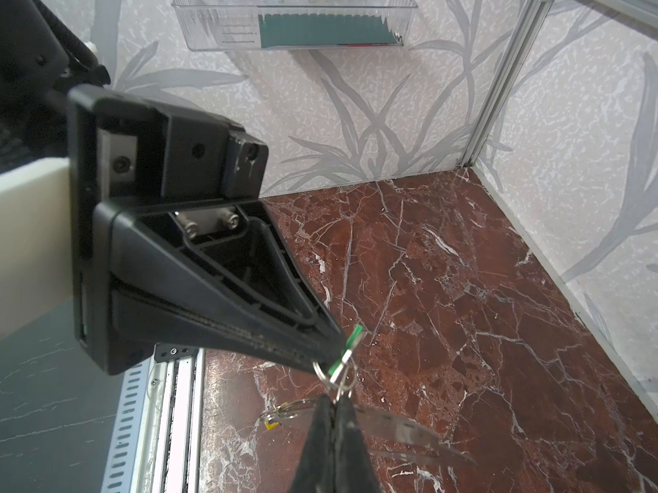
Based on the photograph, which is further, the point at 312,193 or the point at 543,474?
the point at 312,193

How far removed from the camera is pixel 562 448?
0.416 metres

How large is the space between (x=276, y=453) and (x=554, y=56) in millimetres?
840

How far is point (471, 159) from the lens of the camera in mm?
811

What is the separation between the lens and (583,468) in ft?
1.321

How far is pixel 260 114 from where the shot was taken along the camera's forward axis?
630 mm

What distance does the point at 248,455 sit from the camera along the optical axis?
0.412 meters

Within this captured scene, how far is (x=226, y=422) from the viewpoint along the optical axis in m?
0.436

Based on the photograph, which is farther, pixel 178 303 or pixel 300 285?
pixel 300 285

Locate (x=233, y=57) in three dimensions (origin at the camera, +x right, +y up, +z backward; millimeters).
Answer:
(-185, 343, -541)

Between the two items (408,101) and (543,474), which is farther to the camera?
(408,101)

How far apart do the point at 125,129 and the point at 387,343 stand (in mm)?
491

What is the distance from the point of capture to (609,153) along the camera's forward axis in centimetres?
48.5

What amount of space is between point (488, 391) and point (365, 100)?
0.607m

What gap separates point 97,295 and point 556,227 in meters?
0.766

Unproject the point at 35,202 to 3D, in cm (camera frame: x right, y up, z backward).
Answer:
(-9.2, 1.3, -8.8)

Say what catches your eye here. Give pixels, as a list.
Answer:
- keyring (344, 362)
- yellow-tagged key (272, 422)

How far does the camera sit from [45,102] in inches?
4.79
